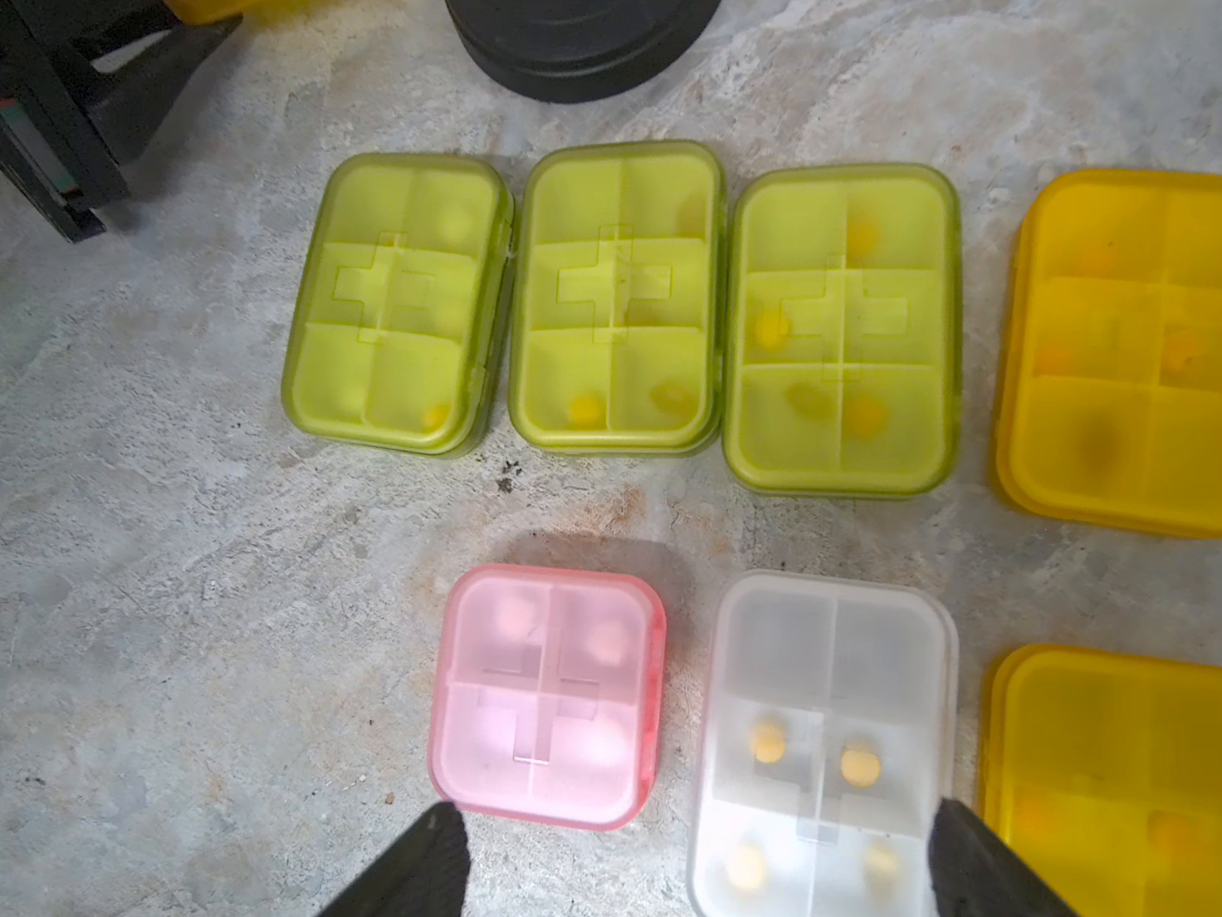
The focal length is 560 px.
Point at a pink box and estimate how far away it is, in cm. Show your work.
Location: (549, 665)
Endpoints: (437, 683), (660, 708)
Size in the image = sqrt((660 - 437)**2 + (708 - 683)**2) = 224 px
Real size ~ 7.0 cm
Depth = focal length * real size / size in the image = 560 * 7.0 / 224 = 17.5 cm
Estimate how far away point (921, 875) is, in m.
0.154
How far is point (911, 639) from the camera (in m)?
0.161
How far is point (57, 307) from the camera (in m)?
0.242
